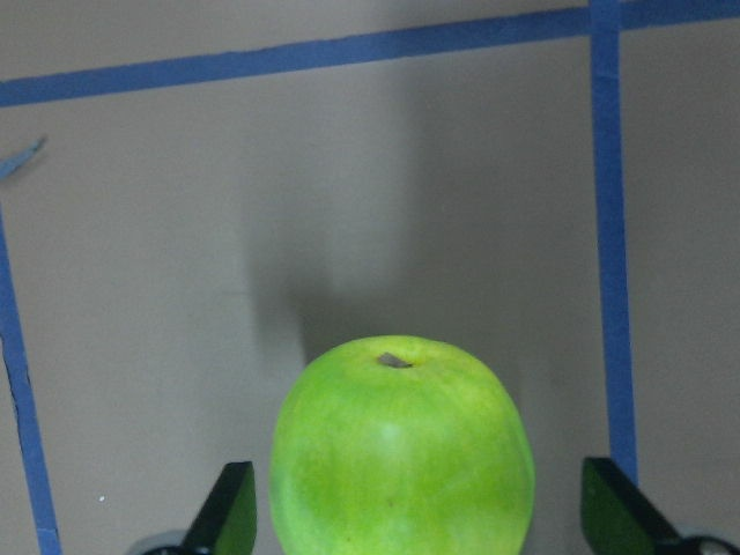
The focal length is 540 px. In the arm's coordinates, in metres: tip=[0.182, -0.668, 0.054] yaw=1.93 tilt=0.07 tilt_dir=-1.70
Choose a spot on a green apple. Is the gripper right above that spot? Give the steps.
Green apple: at (401, 456)
Where the gripper would land: (414, 471)
Gap right in the picture ≈ -0.003 m
Gap up in the picture ≈ 0.011 m
Picture right, in the arm's axes = (cos(yaw), sin(yaw)) = (cos(1.93), sin(1.93)) = (-0.352, 0.936)
Picture up, in the arm's axes = (-sin(yaw), cos(yaw)) = (-0.936, -0.352)
Move = gap right · picture right + gap up · picture up = -0.003 · (-0.352, 0.936) + 0.011 · (-0.936, -0.352) = (-0.009, -0.007) m
Target = tip + move = (0.182, -0.668) + (-0.009, -0.007) = (0.173, -0.675) m
Length of the move = √((-0.009)² + (-0.007)²) = 0.011 m
Lined up (within 0.02 m)? 0.011 < 0.02, so yes
